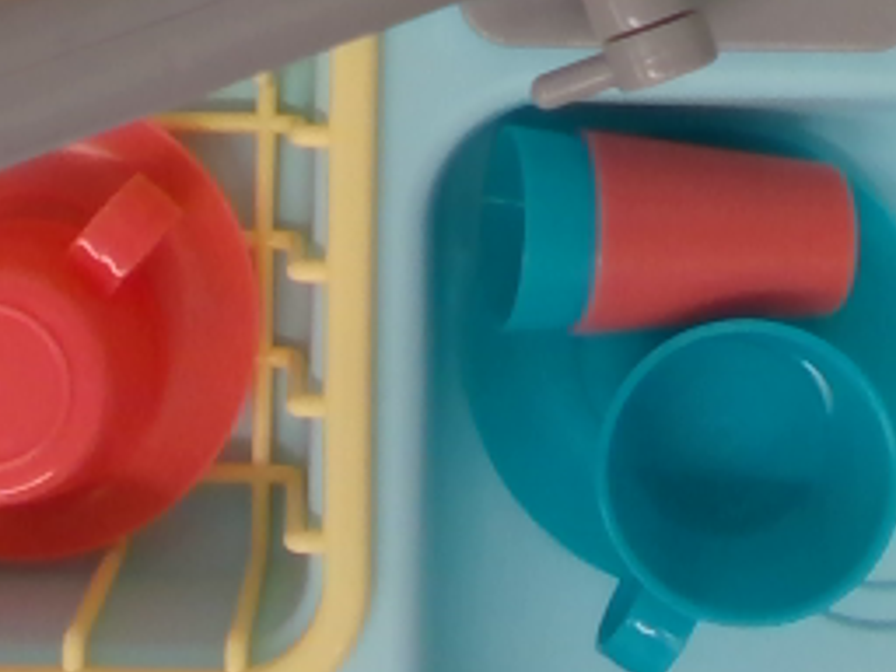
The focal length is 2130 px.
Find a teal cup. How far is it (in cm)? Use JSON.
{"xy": [750, 467], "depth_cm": 44.8}
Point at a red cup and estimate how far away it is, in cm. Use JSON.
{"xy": [19, 372], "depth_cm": 39.9}
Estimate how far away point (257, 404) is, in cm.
43.9
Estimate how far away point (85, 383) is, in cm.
40.0
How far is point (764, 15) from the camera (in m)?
0.375
